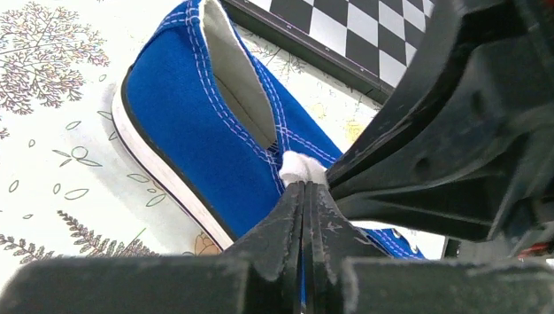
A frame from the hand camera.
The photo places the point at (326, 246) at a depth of 0.084 m.
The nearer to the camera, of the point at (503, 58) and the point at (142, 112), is the point at (503, 58).
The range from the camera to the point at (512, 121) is 0.069 m.
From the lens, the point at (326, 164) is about 0.199 m away.
